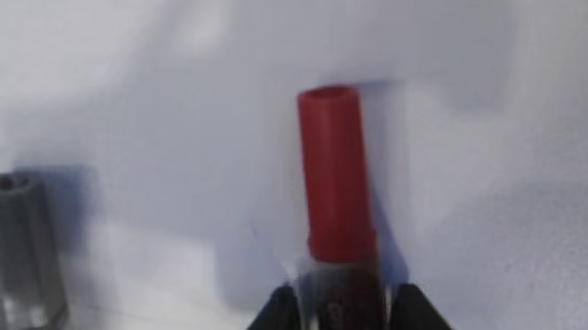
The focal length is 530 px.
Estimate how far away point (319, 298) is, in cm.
10.8
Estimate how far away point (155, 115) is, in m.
0.102
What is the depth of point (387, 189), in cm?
10.9
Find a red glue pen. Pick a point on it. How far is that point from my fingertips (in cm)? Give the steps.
Where the fingertips would meet: at (342, 300), depth ≈ 12.1 cm
Red glue pen: at (337, 178), depth ≈ 9.8 cm
Ahead = object depth − fingertip depth = 9.8 − 12.1 = -2.3 cm
Right of the fingertips ≈ -0.1 cm
Down from the fingertips ≈ -2.8 cm
Total distance = √(ahead² + right² + down²) = √((-2.3)² + (-0.1)² + (-2.8)²) = 3.6 cm
